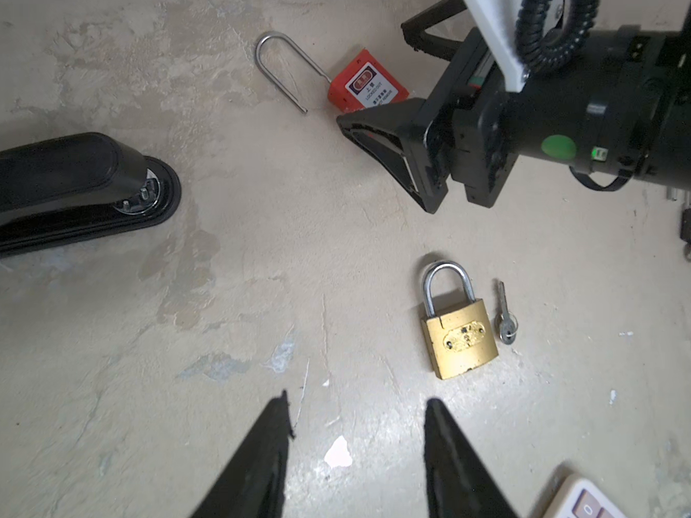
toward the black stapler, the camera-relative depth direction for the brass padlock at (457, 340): closer
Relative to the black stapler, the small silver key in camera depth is farther.
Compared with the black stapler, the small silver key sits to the right in the photo.
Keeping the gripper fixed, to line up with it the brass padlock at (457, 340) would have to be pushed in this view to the left.
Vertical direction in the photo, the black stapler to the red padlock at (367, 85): up.
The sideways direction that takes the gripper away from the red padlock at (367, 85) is left.
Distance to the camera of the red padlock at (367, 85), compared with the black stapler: farther.
